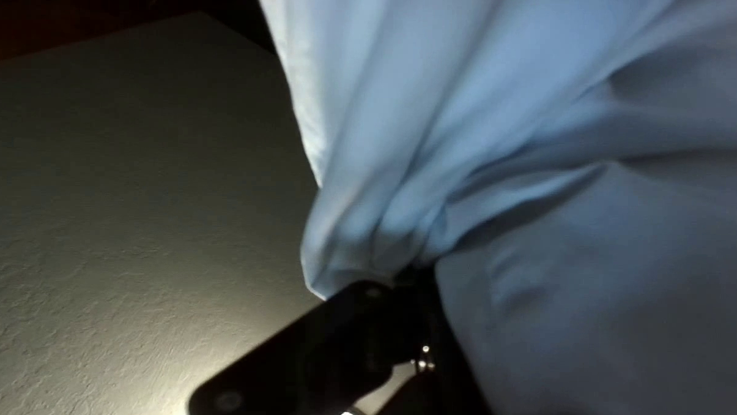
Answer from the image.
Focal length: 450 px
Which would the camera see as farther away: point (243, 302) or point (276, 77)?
point (276, 77)

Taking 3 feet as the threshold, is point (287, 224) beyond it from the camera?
yes

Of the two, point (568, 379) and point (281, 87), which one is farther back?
point (281, 87)

